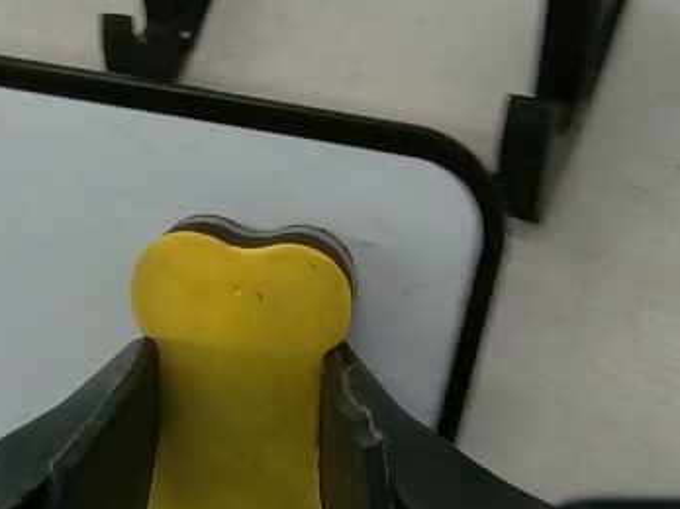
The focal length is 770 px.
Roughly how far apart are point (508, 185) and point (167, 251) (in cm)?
10.2

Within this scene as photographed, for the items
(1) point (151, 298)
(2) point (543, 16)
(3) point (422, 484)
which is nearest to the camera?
(3) point (422, 484)

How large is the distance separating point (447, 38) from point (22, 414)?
17.1 cm

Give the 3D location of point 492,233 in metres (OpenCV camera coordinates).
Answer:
(0.027, -0.004, 0.141)

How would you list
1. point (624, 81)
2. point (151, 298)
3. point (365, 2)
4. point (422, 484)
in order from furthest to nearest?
point (365, 2) → point (624, 81) → point (151, 298) → point (422, 484)

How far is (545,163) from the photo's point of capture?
0.196 meters

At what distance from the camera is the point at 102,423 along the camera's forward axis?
0.320 feet

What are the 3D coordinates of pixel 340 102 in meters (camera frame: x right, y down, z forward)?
(0.000, -0.050, 0.257)

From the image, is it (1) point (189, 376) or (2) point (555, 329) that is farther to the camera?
(2) point (555, 329)

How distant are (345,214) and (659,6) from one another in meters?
0.134

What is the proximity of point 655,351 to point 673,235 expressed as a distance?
0.030 m

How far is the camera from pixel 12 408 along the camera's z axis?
0.144 meters

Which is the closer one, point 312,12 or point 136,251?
point 136,251

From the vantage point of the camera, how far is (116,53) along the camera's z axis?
0.264 meters

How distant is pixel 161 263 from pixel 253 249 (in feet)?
0.054

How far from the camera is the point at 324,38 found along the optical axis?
0.266 metres

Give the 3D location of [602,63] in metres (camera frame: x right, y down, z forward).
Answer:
(0.072, -0.053, 0.220)

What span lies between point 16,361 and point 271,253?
0.055 meters

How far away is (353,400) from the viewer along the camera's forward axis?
0.111 m

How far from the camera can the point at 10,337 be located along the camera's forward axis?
0.458 feet

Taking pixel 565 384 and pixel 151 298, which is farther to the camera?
pixel 565 384

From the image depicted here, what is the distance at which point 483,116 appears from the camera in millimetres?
235

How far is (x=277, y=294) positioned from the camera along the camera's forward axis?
0.437 feet
